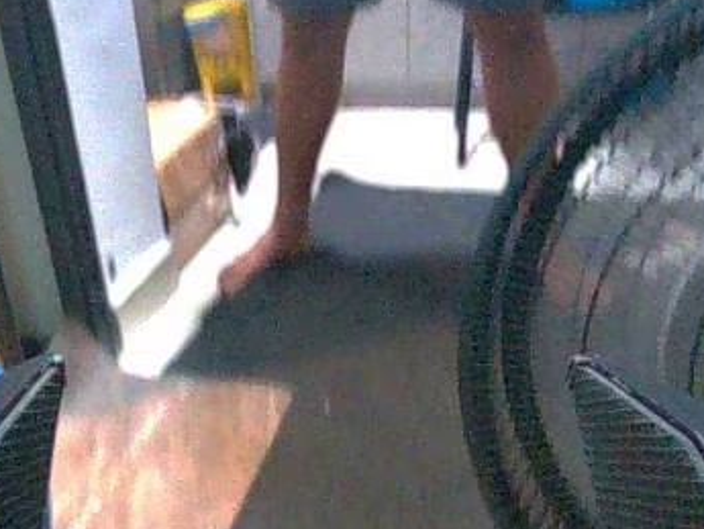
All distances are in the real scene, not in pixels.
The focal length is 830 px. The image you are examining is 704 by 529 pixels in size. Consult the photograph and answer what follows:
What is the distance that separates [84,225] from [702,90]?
3.065 ft

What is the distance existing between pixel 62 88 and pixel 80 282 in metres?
0.272

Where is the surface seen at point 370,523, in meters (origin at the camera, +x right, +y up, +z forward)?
(0.018, -0.283, 0.908)

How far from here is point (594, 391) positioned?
0.112 metres

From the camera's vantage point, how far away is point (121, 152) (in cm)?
119.3

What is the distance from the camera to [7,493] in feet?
0.274

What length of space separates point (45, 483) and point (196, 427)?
0.990 meters

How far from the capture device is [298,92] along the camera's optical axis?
4.407 ft

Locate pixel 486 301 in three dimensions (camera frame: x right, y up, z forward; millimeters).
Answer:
(54, -15, 352)

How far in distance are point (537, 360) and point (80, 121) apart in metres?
0.888

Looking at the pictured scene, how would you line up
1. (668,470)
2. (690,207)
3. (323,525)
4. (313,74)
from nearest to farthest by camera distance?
(668,470), (690,207), (323,525), (313,74)

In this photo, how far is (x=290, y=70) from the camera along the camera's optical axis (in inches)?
52.39

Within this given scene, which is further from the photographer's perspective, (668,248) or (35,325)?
(35,325)

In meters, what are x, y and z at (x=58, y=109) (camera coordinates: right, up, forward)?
(-0.384, 0.203, 1.039)

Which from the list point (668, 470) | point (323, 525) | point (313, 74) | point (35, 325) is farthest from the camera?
point (313, 74)

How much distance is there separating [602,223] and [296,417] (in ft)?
2.573

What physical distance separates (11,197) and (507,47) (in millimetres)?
734

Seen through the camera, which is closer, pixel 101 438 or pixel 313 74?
pixel 101 438

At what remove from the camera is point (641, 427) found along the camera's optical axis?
98 millimetres

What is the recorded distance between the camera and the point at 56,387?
10.6 centimetres

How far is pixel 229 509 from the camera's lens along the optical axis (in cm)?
93.1

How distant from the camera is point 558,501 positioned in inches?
13.85

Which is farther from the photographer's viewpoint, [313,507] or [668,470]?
[313,507]
